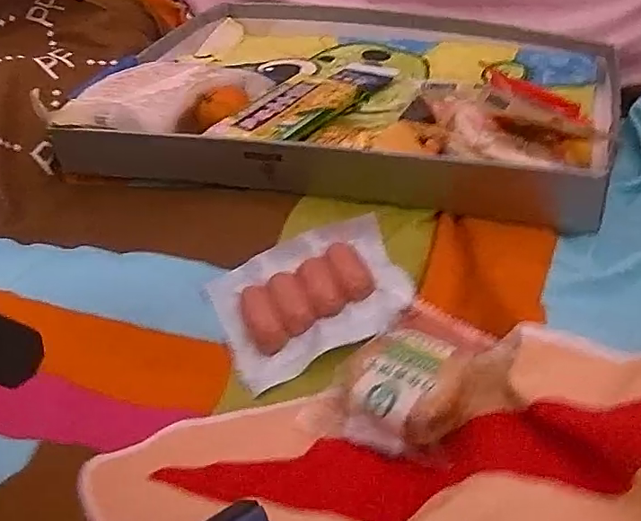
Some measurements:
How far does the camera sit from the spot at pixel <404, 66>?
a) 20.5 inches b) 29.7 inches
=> a) 20.5 inches
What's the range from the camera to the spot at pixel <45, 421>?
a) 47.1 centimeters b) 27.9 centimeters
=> b) 27.9 centimeters
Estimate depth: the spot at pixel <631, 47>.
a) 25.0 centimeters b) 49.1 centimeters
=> b) 49.1 centimeters
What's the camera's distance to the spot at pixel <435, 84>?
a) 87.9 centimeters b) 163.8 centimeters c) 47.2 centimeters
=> c) 47.2 centimeters
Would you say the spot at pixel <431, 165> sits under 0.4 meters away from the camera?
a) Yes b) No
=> a) Yes
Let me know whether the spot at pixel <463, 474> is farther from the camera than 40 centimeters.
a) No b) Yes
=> a) No
